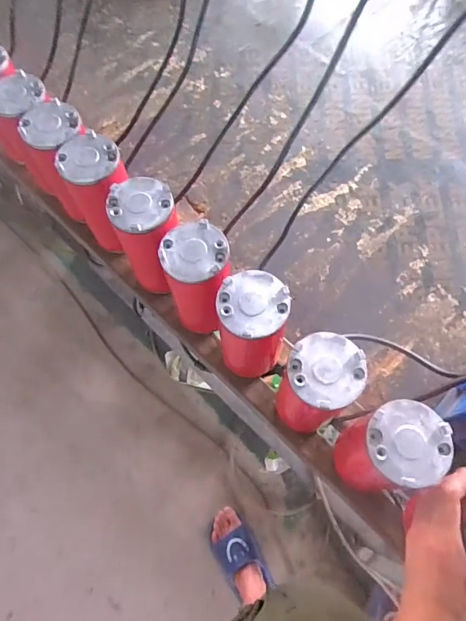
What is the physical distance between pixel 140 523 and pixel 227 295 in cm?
108.7

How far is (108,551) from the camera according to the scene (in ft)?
4.070

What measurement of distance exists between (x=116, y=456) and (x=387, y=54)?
124.9 centimetres

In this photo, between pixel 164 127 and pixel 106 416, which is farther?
pixel 106 416

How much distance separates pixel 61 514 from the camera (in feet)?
4.097

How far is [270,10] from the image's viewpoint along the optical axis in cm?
87.1

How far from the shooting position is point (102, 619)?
1.178 meters

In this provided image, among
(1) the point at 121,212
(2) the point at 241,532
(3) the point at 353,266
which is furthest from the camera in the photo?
(2) the point at 241,532

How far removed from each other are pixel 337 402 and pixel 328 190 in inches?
16.47

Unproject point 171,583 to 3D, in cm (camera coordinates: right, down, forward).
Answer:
(-17.7, 78.2, 123.0)

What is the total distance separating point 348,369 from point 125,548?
44.45 inches

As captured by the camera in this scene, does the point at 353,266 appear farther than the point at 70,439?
No

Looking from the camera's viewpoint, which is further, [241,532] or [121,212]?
[241,532]

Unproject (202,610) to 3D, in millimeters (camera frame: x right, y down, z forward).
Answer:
(-84, 839, 1199)

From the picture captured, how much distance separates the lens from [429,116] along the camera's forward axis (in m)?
0.753

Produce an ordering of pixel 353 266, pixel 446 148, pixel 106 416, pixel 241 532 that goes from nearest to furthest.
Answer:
pixel 353 266 → pixel 446 148 → pixel 241 532 → pixel 106 416

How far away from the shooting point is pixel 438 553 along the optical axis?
361mm

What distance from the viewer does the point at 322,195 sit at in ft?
2.301

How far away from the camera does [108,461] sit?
1.314 meters

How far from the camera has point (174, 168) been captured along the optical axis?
0.733 m

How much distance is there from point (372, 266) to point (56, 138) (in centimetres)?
46.8

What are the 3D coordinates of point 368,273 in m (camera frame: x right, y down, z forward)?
(0.203, -0.055, 0.641)

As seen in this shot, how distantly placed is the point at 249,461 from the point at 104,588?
52.8cm
